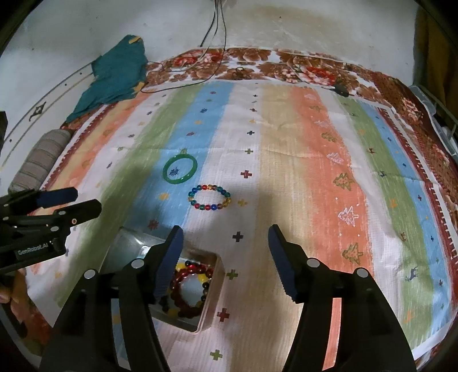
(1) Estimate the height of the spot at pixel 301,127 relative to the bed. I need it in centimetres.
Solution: 0.0
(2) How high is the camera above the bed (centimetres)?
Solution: 24.5
